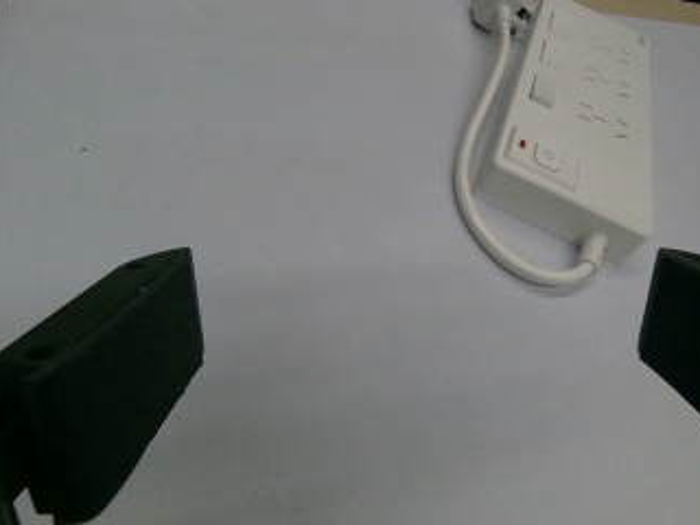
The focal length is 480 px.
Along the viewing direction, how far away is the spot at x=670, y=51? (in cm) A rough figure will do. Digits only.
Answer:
39
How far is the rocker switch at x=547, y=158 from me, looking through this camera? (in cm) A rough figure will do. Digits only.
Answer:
23
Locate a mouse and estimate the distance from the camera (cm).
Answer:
Mouse not visible.
